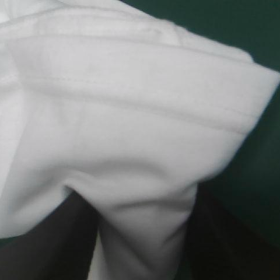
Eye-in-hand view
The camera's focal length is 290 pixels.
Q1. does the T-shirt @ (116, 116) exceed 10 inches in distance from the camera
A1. nope

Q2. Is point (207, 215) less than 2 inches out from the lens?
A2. nope

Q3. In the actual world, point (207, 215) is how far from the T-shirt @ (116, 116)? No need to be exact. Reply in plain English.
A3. approx 2 inches

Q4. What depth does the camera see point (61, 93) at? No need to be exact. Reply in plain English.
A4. 4 inches, roughly.

